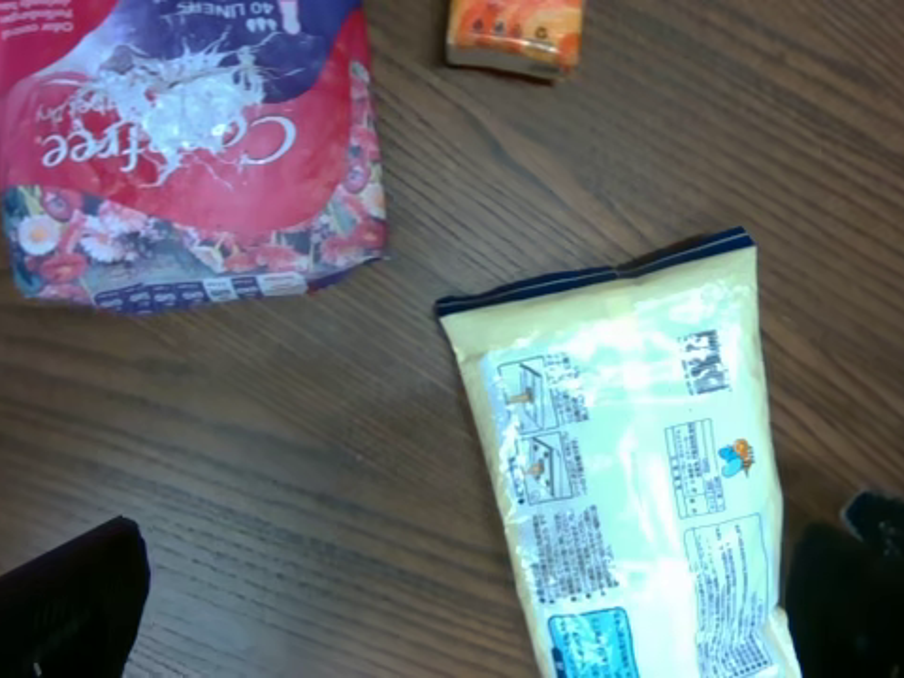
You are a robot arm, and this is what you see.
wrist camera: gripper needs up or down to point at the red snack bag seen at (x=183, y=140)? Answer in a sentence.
Pointing the TCP at the red snack bag seen at (x=183, y=140) means moving it in the image up.

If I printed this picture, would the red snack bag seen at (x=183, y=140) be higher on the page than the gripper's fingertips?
Yes.

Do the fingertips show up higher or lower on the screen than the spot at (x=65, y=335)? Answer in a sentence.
In the 2D image, the fingertips appear lower than the spot at (x=65, y=335).

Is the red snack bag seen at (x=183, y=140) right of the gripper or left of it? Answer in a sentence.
From the hand's current position, the red snack bag seen at (x=183, y=140) is to the left.

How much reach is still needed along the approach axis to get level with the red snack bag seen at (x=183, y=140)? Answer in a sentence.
For the fingertips to be even with the red snack bag seen at (x=183, y=140), the arm must advance 136 mm.

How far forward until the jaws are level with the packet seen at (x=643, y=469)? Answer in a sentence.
In the pointing direction, the distance still to close between the jaws and the packet seen at (x=643, y=469) is 135 mm.

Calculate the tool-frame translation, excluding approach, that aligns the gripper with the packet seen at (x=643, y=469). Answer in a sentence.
To center the packet seen at (x=643, y=469) on the tool axis, the gripper moves 79 mm to the right and 89 mm down.

